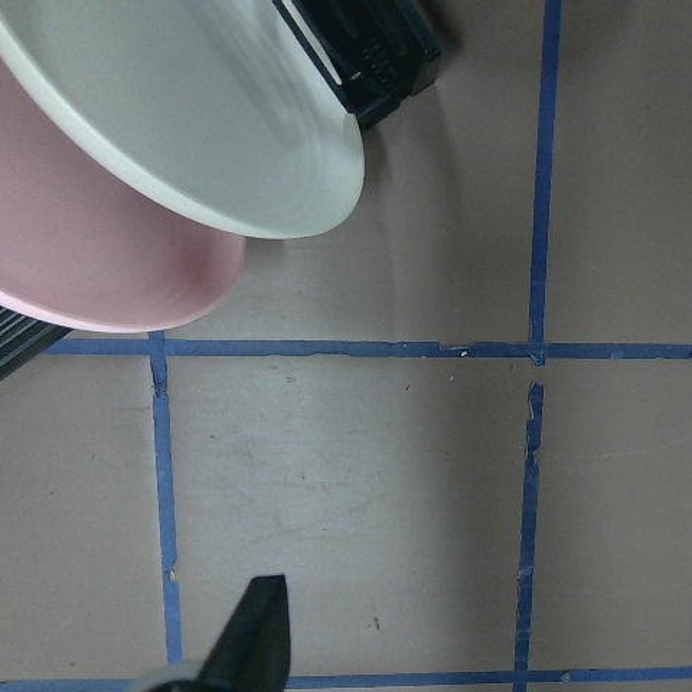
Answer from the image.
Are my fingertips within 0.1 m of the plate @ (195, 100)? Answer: No.
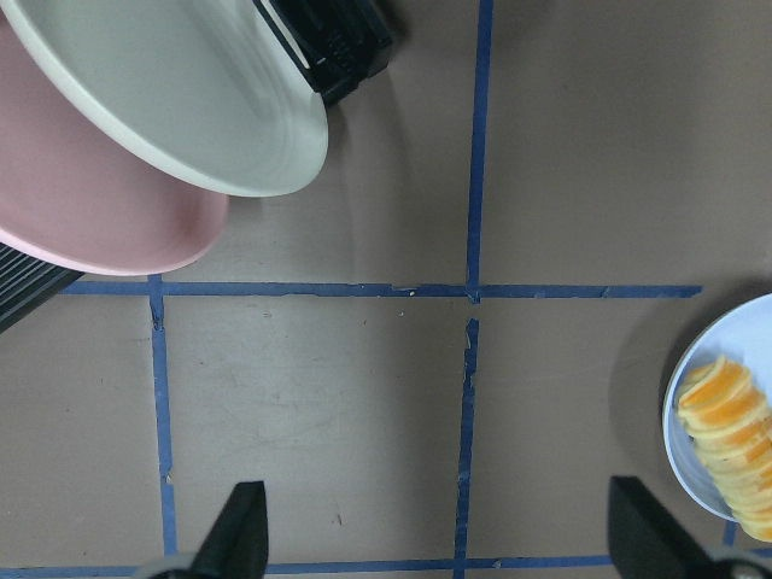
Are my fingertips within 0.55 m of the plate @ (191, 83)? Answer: Yes.
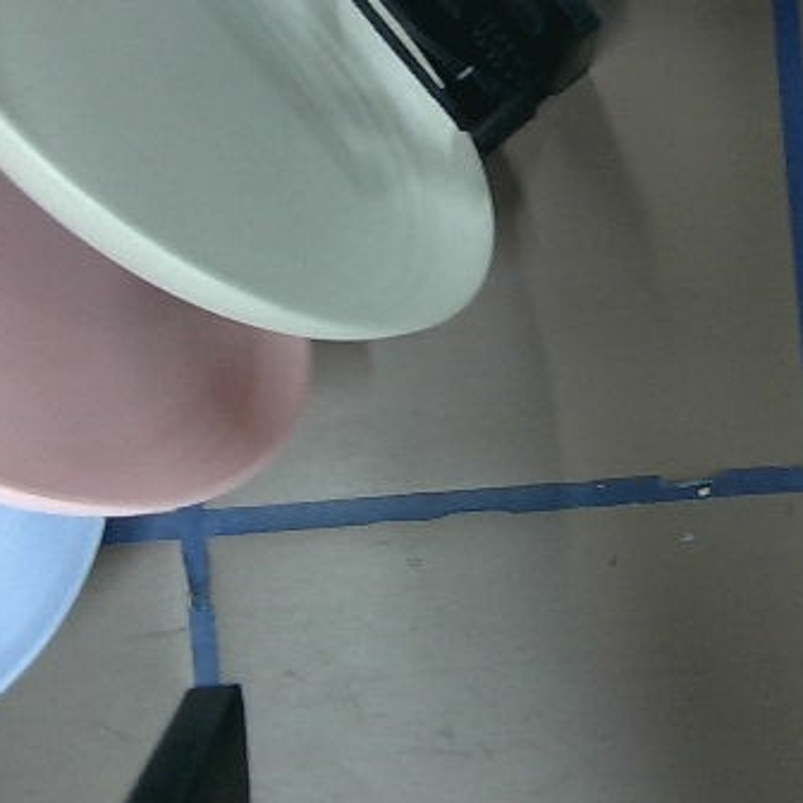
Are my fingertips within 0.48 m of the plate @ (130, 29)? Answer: Yes.
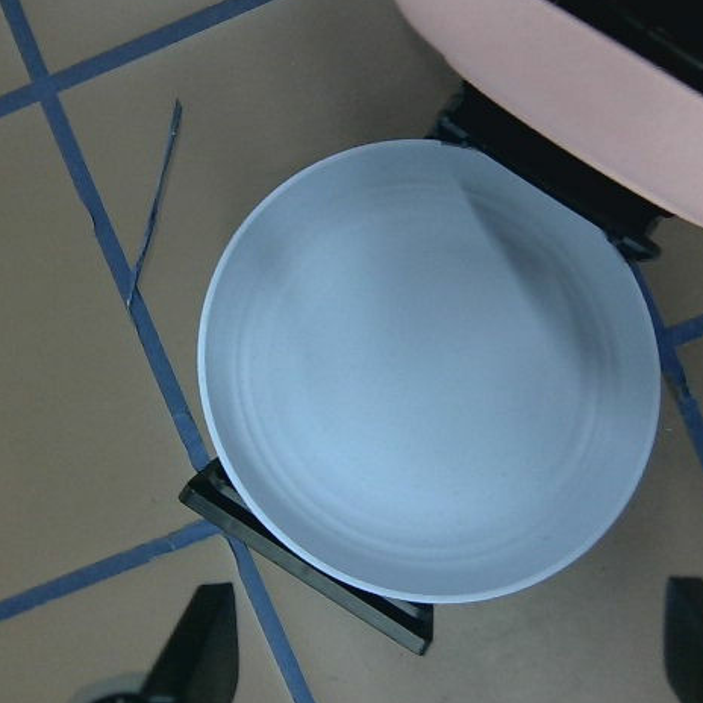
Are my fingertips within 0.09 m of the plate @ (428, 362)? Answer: No.
